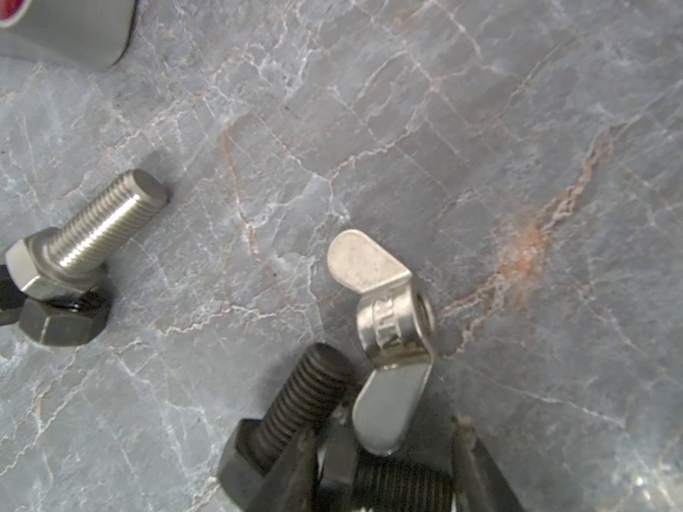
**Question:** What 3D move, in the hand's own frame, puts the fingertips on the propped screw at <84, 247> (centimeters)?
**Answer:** 9.8 cm left, 3.4 cm up, 4.4 cm forward

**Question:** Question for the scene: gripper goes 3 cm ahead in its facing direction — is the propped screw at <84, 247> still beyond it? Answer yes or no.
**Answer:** yes

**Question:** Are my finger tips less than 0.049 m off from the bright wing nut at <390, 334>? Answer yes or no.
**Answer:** yes

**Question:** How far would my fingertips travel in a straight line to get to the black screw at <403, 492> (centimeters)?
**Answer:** 1.1 cm

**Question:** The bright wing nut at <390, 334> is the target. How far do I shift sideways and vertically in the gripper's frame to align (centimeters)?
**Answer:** 0.3 cm right, 3.0 cm up

